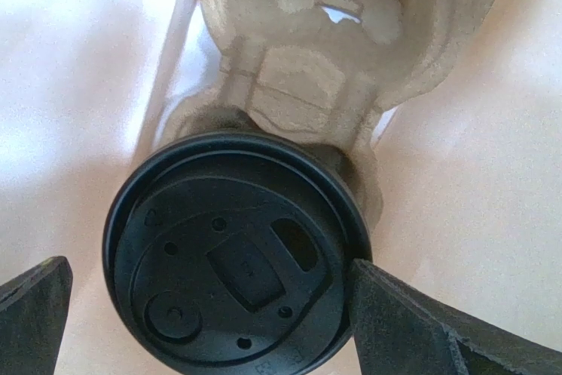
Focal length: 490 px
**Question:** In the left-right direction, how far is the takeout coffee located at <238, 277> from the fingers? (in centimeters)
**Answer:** right 0.9 centimetres

